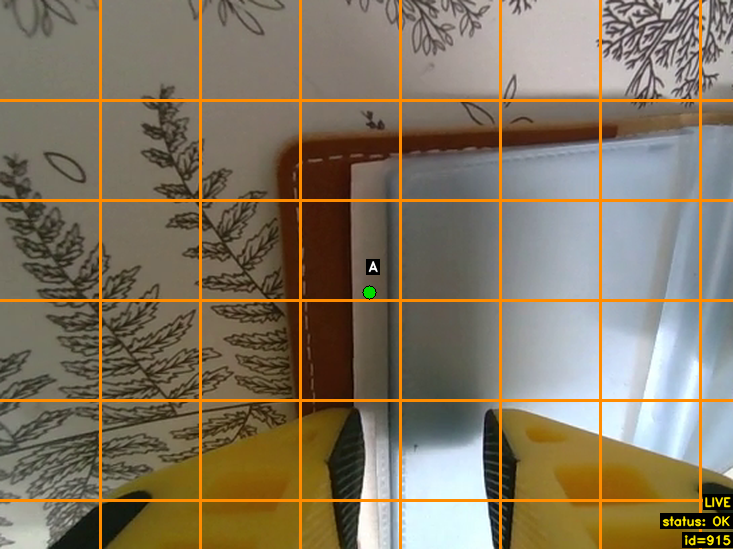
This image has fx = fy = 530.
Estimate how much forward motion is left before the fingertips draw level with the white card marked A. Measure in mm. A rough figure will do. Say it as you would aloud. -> Five millimetres.
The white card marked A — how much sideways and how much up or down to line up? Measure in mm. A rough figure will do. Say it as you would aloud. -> Left by nine millimetres / up by twenty-six millimetres.
